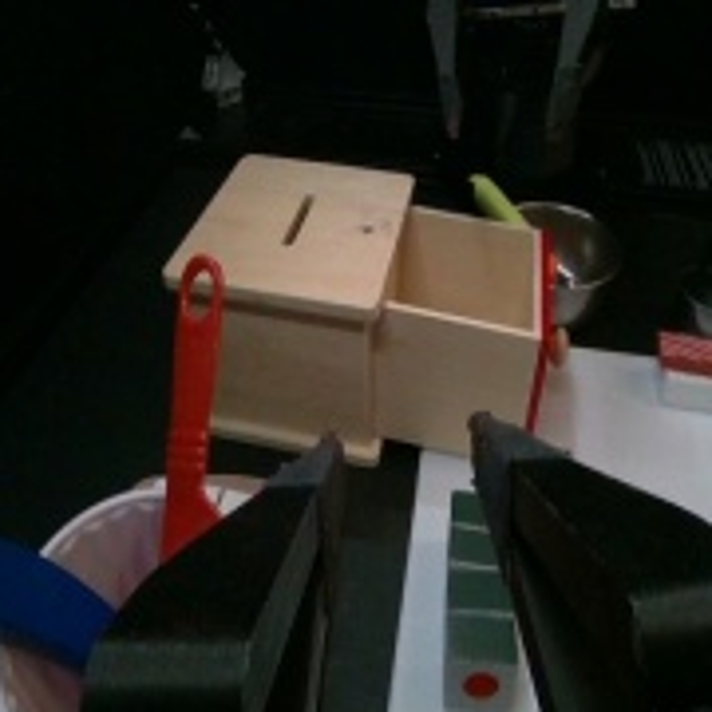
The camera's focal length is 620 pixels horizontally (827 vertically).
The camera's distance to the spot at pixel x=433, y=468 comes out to 40.9 centimetres.
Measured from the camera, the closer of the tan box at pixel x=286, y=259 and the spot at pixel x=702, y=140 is the tan box at pixel x=286, y=259.
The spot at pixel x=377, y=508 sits 39.2 centimetres from the camera.
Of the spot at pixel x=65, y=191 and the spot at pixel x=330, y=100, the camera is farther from the spot at pixel x=330, y=100.
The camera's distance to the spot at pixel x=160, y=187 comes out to 66.5 centimetres.
